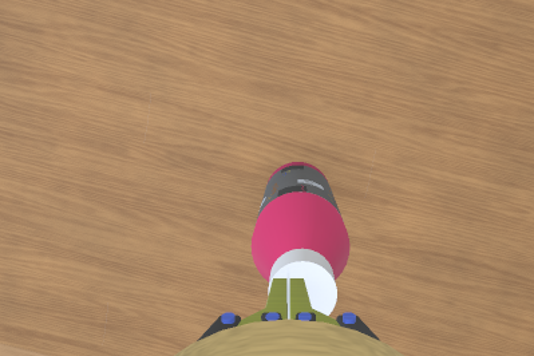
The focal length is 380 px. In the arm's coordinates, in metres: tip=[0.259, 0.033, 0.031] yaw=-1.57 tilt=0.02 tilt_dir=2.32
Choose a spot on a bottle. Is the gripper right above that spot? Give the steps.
Bottle: pixel (301, 233)
Spot straight below the gripper: (288, 295)
Offset right in the picture ≈ 0.006 m
Offset up in the picture ≈ 0.018 m
Picture right, in the arm's axes = (cos(yaw), sin(yaw)) = (cos(-1.57), sin(-1.57)) = (0.001, -1.000)
Picture up, in the arm's axes = (-sin(yaw), cos(yaw)) = (1.000, 0.001)
Move = offset right × picture right + offset up × picture up = 0.006 × (0.001, -1.000) + 0.018 × (1.000, 0.001) = (0.018, -0.006) m
New position = tip + move = (0.259, 0.033) + (0.018, -0.006) = (0.277, 0.027) m
Distance to move = √(0.018² + (-0.006)²) = 0.019 m
Lined up (within 0.02 m)? 0.019 < 0.02, so yes
